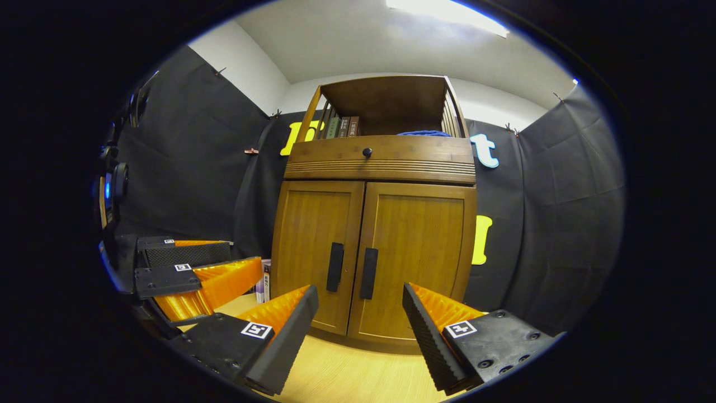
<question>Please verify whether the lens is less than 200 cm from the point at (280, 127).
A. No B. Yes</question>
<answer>B</answer>
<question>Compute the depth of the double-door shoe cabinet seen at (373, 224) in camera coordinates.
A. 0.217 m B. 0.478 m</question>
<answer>B</answer>
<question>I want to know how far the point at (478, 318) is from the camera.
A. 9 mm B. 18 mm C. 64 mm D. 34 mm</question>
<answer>C</answer>
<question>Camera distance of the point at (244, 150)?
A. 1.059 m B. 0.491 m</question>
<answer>A</answer>
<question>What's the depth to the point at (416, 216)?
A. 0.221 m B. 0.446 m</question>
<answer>B</answer>
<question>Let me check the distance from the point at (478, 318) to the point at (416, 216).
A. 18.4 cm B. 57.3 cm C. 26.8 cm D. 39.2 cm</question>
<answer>D</answer>
